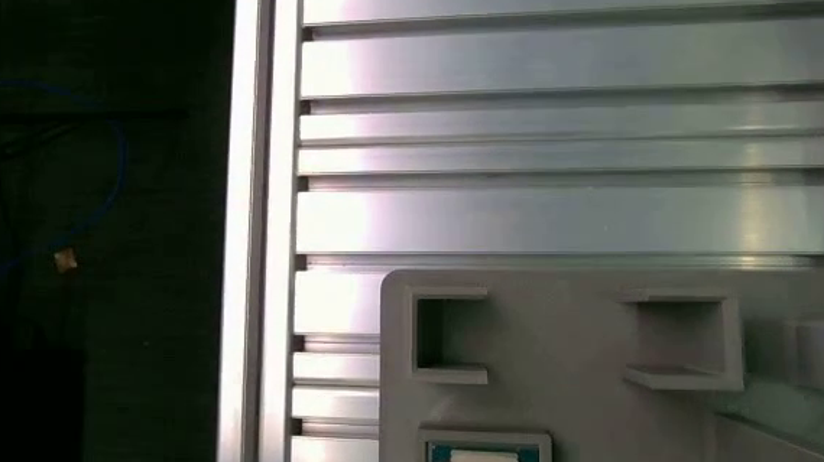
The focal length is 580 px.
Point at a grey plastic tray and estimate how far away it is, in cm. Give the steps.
Pixel: (604, 363)
Edges: (382, 425), (758, 425)
Span in pixels = 758 - 382 = 376 px
Actual span ≈ 16.7 cm
Distance from the camera = focal length · actual span / span in pixels = 580 · 16.7 / 376 = 25.8 cm
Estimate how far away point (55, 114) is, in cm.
121.8
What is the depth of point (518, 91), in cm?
27.8
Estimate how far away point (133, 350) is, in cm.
116.3
